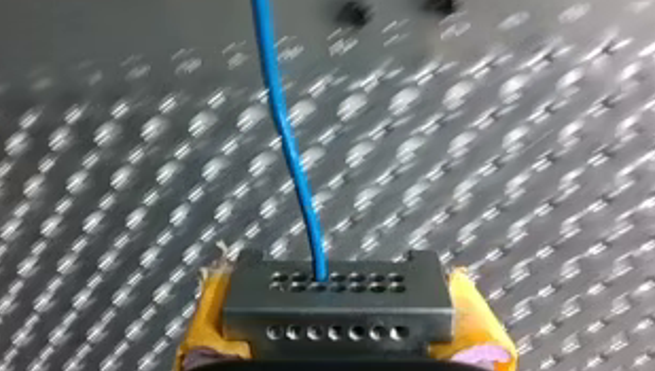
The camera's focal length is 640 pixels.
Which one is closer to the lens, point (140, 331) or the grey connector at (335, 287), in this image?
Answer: the grey connector at (335, 287)
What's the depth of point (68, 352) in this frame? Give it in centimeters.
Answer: 31.6 centimeters
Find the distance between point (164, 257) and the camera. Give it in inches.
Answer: 11.2 inches
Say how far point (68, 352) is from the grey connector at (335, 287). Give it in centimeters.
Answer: 24.5 centimeters
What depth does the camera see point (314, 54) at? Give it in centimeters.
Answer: 23.6 centimeters
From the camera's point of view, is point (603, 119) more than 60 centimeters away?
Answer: no
